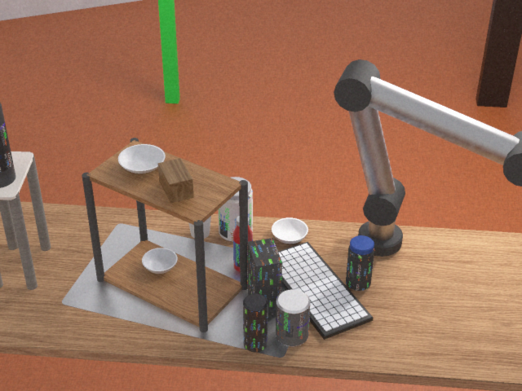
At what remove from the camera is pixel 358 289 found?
82.19 inches

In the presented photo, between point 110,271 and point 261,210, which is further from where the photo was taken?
point 261,210

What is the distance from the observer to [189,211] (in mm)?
1835

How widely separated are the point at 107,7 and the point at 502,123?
2414 mm

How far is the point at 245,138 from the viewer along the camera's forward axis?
4.112 meters

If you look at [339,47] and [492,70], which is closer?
[492,70]

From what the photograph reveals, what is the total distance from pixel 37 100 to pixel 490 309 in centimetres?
293.9

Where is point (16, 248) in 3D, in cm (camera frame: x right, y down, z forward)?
(-61.3, 13.2, 221.2)

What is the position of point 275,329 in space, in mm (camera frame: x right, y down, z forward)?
(32, 303, 1995)

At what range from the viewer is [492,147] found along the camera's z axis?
186.3cm

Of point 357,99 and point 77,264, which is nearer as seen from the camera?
point 357,99

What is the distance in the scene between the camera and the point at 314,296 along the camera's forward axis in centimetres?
205.5

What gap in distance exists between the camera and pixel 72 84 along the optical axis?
4.505m

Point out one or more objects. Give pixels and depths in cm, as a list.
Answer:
- can (255, 322): 187.9 cm
- block (175, 180): 183.8 cm

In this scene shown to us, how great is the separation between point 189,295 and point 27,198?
6.174 ft

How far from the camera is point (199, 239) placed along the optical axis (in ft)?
5.969

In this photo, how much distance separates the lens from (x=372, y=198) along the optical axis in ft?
6.910

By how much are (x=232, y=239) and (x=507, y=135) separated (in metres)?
0.736
